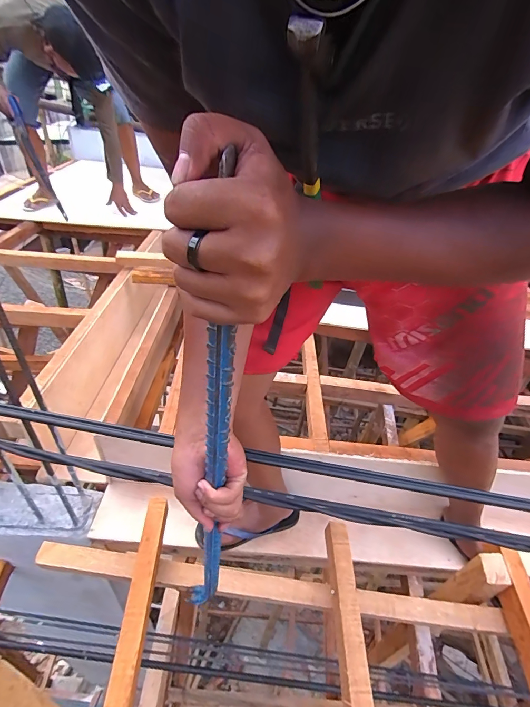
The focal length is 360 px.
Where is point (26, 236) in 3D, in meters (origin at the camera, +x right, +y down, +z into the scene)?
(-1.134, -0.557, 1.699)

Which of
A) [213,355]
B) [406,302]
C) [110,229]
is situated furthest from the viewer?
[110,229]

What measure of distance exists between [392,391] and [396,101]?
0.91 meters

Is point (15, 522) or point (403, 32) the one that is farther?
point (15, 522)

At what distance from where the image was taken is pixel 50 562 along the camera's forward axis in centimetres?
66.1

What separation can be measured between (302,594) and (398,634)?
0.57 metres

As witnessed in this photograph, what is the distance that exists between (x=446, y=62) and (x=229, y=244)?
0.477 ft

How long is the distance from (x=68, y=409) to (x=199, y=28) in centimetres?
104.2

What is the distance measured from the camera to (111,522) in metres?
0.93

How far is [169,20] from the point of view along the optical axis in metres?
0.19

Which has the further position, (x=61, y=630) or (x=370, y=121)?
(x=61, y=630)

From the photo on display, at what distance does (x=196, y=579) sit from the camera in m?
0.66

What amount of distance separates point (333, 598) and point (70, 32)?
184.9cm

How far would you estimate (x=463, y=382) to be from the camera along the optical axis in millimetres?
567

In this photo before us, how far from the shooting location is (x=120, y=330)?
137.4 centimetres

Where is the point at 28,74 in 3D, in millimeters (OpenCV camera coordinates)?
(-970, -1147, 1467)

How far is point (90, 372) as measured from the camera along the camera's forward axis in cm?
115.5

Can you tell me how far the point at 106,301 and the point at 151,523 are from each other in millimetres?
824

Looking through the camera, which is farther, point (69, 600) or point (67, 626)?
point (69, 600)

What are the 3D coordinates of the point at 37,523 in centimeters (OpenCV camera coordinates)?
(-55.1, 41.2, 86.6)

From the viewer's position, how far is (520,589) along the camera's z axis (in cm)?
66.8

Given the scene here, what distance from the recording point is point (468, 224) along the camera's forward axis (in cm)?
27.0

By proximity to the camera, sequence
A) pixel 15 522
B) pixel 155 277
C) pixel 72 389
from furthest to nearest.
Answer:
1. pixel 155 277
2. pixel 72 389
3. pixel 15 522
